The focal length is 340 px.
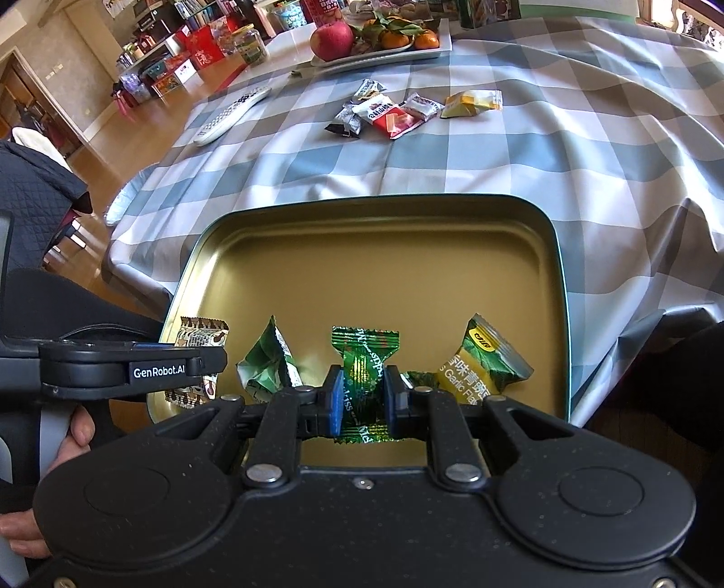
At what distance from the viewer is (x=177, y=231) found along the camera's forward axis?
1.339ft

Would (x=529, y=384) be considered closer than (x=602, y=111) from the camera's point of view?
Yes

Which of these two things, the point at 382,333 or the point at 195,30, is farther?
the point at 195,30

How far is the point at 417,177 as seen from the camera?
0.316 meters

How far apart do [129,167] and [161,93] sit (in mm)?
1324

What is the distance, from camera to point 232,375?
0.852 feet

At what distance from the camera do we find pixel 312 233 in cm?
30.1

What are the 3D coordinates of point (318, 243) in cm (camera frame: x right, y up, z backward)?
(-4.2, 4.7, -29.8)

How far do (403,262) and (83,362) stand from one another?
22.6 cm

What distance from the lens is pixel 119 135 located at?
2.472 m

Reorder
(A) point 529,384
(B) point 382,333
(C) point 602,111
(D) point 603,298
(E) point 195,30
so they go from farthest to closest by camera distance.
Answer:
(E) point 195,30 > (C) point 602,111 > (D) point 603,298 > (A) point 529,384 > (B) point 382,333

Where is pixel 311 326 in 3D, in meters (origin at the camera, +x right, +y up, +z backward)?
(-0.042, -0.024, -0.261)

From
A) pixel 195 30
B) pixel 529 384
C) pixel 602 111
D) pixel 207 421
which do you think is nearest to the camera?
pixel 207 421

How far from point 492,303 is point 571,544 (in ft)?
0.675

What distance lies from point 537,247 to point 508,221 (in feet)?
0.102

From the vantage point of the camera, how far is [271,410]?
81 millimetres

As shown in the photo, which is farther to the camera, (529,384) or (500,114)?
(500,114)

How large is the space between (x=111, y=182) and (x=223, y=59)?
154.8 cm

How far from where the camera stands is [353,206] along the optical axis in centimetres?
27.2

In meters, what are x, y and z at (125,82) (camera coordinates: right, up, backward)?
(-2.676, 2.371, -2.452)

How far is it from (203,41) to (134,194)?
8.604 feet

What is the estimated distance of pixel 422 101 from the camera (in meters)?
0.364

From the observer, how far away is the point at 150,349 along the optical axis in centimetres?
12.6
